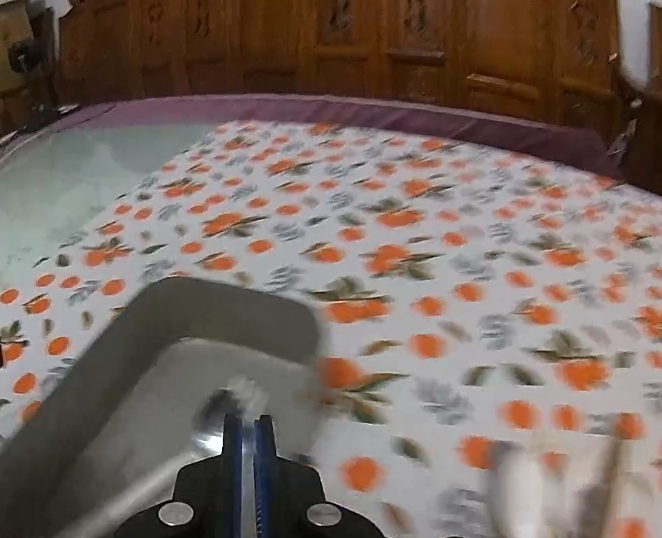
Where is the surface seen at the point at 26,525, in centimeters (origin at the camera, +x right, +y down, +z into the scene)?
(-16.2, 13.9, 16.1)

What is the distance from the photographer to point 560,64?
96.2cm

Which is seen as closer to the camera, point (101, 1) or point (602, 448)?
point (602, 448)

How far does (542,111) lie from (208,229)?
1.026 metres

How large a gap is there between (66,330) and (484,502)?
1.056 ft

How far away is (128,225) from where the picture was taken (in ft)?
1.383

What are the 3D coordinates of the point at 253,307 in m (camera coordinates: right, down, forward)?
(-0.046, 0.023, 0.252)

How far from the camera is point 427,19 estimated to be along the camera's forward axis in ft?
3.454

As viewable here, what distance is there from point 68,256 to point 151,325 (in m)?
0.202

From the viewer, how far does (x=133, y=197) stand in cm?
47.7

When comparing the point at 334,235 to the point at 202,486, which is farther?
the point at 334,235

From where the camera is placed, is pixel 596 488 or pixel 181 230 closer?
pixel 596 488

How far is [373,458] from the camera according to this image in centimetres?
21.5

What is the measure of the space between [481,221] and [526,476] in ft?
0.888

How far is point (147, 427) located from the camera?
0.225 m

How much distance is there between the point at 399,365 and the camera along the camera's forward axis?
0.267 meters

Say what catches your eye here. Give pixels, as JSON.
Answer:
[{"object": "fork", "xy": [209, 429]}]

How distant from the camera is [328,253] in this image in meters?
0.365
